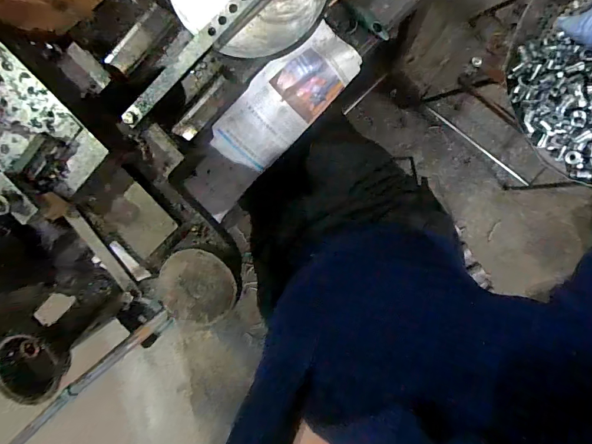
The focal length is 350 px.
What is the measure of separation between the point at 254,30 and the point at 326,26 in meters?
0.155

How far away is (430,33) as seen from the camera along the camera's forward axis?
3.653 feet

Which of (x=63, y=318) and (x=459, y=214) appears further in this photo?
(x=459, y=214)

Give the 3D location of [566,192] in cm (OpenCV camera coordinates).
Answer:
(89.4, -9.5, 107.0)

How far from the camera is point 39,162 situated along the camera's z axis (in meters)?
0.414

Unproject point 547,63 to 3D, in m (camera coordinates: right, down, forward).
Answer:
(0.384, -0.242, 0.484)

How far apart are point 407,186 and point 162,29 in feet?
1.400

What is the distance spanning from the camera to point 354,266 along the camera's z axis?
21.19 inches

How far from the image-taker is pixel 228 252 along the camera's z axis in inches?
19.07

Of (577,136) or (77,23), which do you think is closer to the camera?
(577,136)

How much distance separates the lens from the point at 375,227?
0.559 m

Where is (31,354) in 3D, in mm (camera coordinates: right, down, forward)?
(-465, 233, 707)

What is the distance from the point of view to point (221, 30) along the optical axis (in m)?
0.404

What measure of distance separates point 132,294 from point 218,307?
0.357ft

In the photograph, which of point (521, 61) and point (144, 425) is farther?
point (144, 425)

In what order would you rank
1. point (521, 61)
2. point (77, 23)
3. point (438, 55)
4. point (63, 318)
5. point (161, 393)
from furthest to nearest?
point (161, 393)
point (438, 55)
point (63, 318)
point (77, 23)
point (521, 61)

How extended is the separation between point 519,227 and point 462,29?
2.264ft

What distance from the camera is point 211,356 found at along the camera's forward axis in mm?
1582

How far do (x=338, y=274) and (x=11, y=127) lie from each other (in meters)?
0.436

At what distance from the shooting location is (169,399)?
160.9 cm

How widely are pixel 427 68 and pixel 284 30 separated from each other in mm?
895

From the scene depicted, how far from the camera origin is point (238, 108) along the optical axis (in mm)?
531

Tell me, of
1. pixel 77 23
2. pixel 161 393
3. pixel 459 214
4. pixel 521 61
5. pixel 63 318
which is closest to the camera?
pixel 521 61
